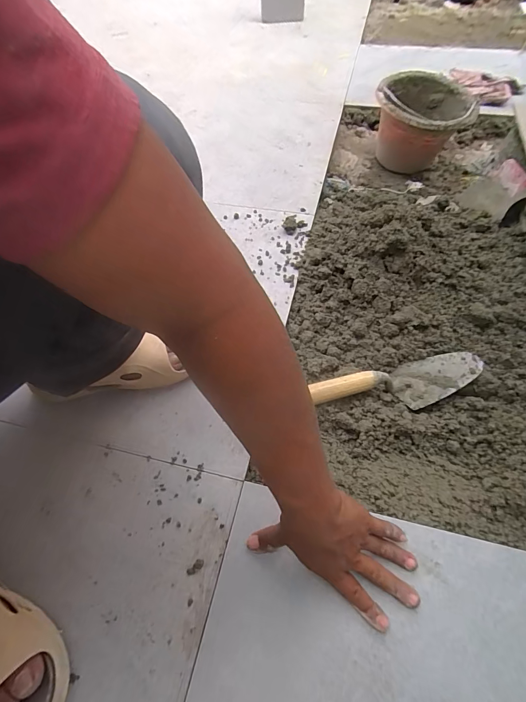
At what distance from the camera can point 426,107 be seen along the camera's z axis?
98.1 cm

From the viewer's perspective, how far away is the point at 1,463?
19.46 inches

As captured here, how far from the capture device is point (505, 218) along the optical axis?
2.508 feet

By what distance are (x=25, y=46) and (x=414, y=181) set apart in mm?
998

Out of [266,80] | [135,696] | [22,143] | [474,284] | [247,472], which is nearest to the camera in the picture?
[22,143]

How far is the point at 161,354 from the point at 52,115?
0.412 m

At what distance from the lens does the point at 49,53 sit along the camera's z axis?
120 mm

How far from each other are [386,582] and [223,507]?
200 millimetres

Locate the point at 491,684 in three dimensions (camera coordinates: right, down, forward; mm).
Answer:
(219, 320, 336)

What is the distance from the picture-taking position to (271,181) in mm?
874

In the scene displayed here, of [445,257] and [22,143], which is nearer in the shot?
[22,143]

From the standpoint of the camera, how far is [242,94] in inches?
44.82

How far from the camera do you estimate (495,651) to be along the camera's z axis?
0.350 meters

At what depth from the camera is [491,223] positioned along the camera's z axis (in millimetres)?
767

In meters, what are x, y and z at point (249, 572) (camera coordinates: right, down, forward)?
(-0.015, 0.252, 0.398)

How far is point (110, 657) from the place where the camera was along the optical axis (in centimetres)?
36.4

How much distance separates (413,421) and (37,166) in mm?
511

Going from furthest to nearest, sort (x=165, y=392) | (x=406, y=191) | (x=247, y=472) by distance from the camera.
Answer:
(x=406, y=191), (x=165, y=392), (x=247, y=472)

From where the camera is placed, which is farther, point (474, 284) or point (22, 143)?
point (474, 284)

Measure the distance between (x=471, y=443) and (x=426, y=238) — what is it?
39.7 cm

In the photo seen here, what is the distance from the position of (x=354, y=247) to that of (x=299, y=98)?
75.1 cm

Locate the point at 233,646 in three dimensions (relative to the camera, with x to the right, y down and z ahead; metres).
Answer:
(-0.031, 0.305, 0.361)

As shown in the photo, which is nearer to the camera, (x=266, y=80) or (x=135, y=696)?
(x=135, y=696)
